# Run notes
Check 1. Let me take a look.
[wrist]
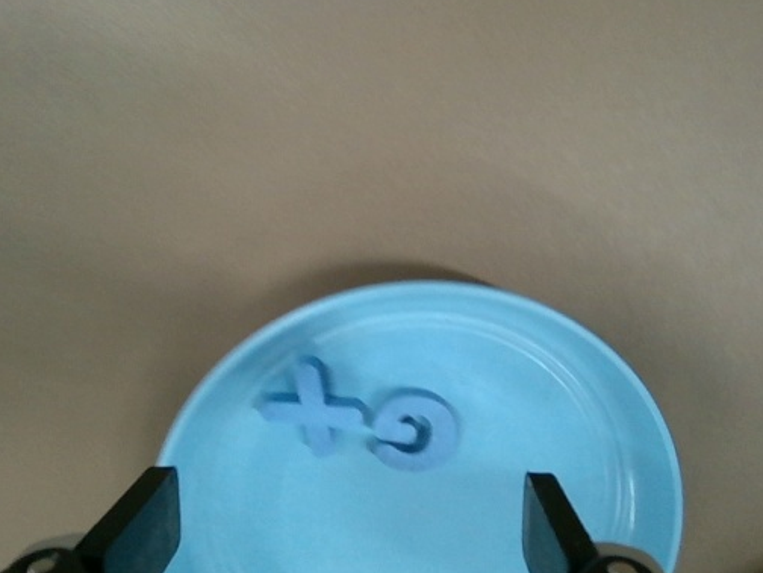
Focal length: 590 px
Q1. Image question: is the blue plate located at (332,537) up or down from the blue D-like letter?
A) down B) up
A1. A)

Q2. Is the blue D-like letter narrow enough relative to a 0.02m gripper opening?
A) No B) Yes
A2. A)

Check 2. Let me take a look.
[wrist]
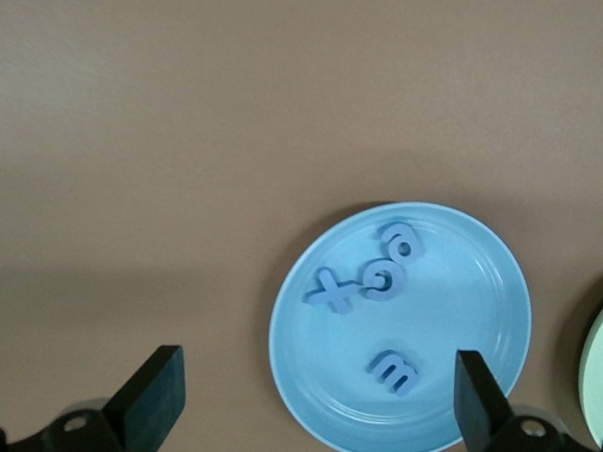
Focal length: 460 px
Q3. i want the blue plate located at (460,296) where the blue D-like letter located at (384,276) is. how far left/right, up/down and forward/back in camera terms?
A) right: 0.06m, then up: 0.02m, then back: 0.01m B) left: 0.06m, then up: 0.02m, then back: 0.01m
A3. B)

